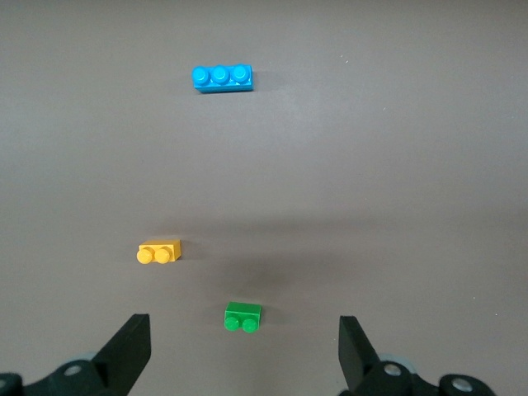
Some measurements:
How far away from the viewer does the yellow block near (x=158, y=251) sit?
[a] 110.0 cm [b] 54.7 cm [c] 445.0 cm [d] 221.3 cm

b

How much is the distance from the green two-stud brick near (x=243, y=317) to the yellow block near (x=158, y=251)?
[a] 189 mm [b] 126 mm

a

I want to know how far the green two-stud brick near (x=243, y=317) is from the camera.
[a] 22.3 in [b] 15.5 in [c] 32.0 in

a

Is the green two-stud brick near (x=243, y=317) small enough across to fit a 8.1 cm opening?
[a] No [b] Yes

b

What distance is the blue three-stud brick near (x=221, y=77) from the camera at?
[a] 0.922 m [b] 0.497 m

b

